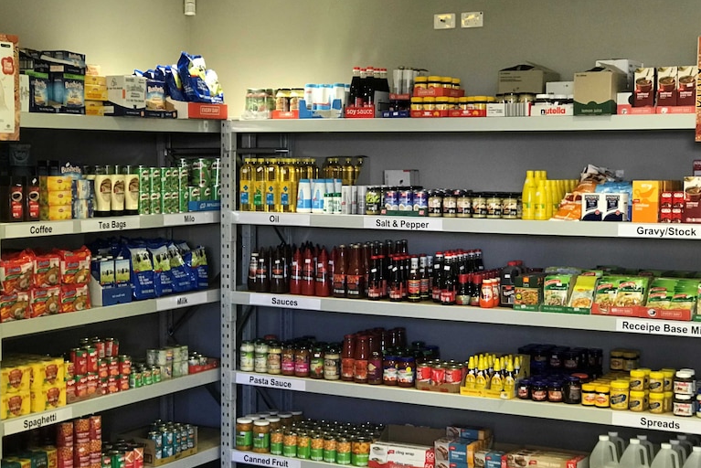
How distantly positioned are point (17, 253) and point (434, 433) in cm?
248

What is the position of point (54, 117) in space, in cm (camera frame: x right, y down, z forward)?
(-141, -56, 458)

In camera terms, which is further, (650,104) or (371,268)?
(371,268)

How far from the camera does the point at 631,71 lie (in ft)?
15.7

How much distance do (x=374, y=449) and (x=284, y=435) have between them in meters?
0.57

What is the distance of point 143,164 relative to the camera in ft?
20.1

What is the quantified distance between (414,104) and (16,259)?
2.17 meters

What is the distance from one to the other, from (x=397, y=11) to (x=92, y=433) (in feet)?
9.59

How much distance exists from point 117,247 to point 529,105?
7.79 feet

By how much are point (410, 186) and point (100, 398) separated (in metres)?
2.07

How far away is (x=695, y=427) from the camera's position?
4.44 metres

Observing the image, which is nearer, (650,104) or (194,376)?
(650,104)

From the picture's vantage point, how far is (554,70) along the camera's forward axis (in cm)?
523

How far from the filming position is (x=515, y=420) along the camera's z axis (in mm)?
5452

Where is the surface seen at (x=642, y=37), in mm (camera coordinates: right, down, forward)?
(1522, -1028, 5030)

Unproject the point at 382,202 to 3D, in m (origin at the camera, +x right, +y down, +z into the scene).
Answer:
(0.18, -0.17, 5.32)

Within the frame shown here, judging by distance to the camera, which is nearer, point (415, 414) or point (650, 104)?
point (650, 104)

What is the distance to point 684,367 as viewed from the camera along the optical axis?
501 cm

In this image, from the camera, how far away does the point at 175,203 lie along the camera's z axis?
18.2ft

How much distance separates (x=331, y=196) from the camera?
17.8 ft

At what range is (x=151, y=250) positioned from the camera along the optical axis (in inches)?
216
